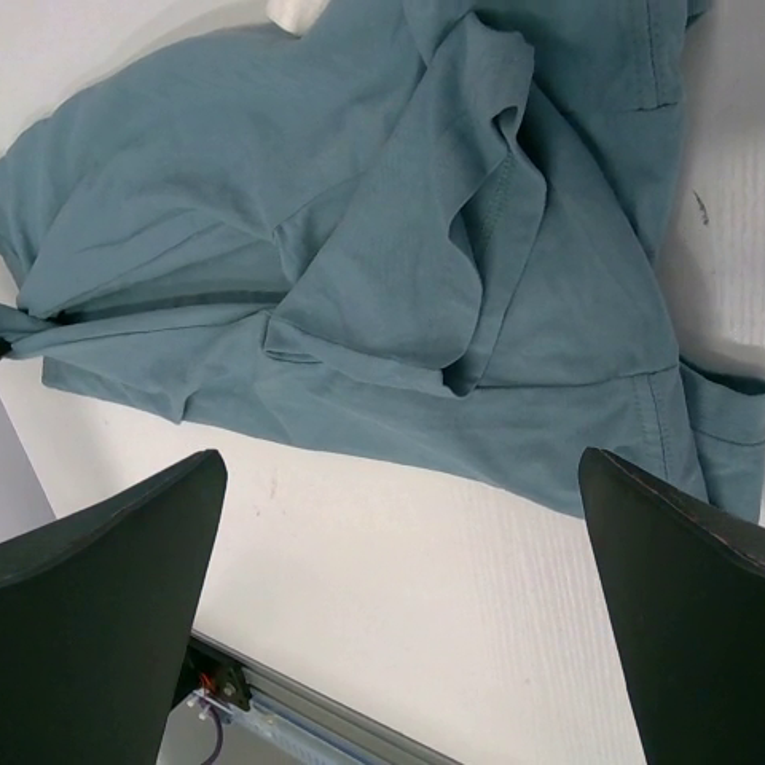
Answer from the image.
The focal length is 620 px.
Input: What lateral offset do the fingertips have to make up to be aligned with the blue t-shirt near column 372, row 239? Report lengths in cm.
Output: About 1.4 centimetres left, I think.
Input: If I'm looking through this camera, how far away is the blue t-shirt near column 372, row 239? Report lengths in cm.
Output: Roughly 28.9 centimetres.
